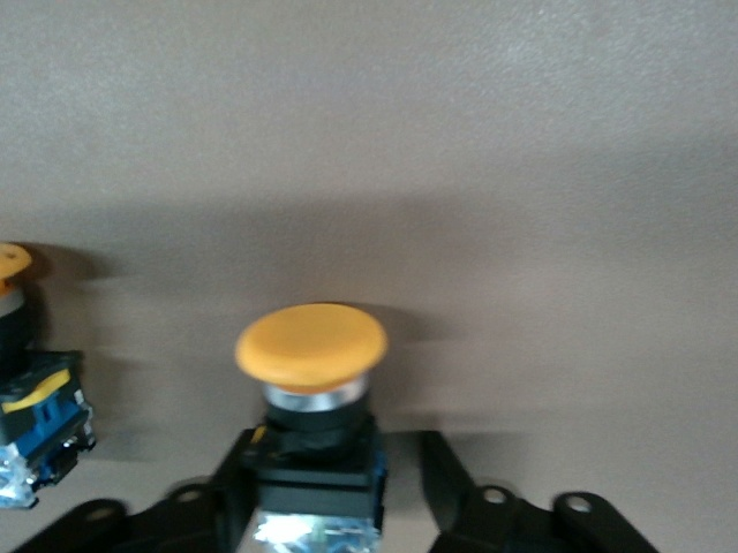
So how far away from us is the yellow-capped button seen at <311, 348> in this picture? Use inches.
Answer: 4.4 inches.
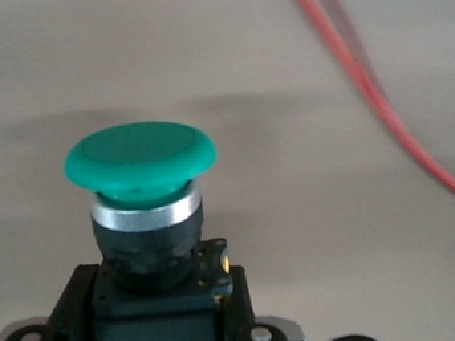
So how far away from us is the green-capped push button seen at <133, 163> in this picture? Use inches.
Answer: 4.9 inches.
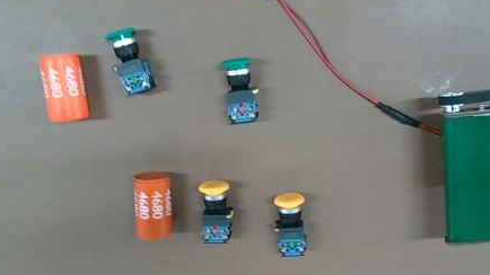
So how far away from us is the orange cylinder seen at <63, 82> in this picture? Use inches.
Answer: 20.7 inches.
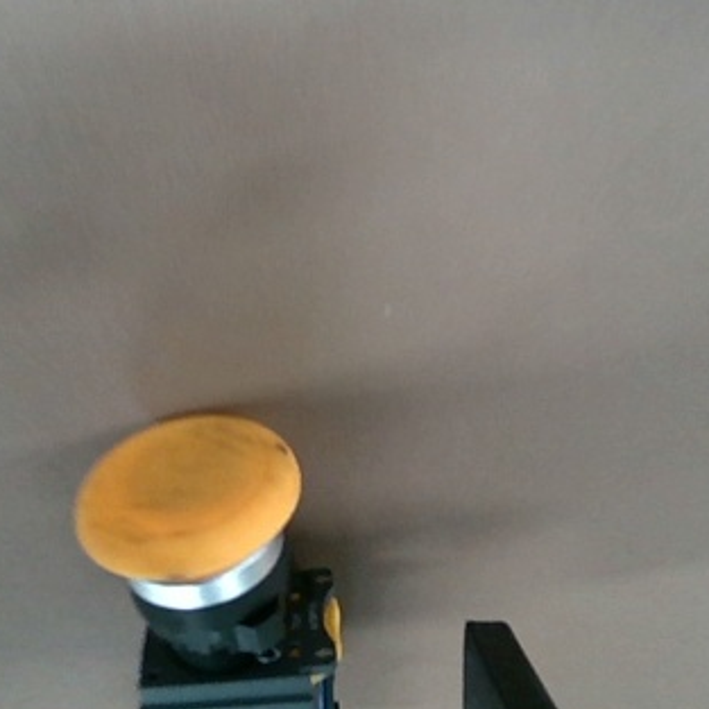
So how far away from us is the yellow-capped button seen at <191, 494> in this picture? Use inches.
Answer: 5.8 inches.
